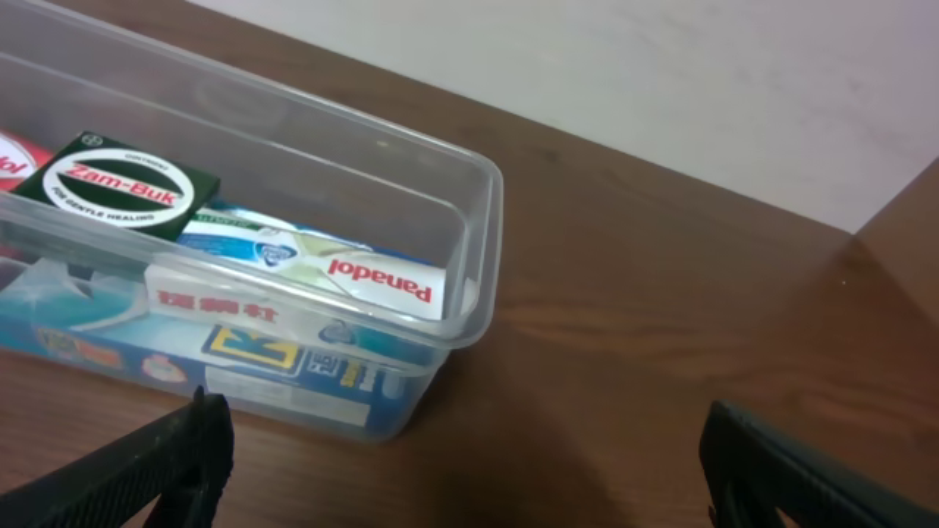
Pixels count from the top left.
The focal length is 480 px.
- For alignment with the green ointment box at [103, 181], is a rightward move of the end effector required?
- no
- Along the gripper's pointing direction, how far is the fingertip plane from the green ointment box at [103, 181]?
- 13.1 centimetres
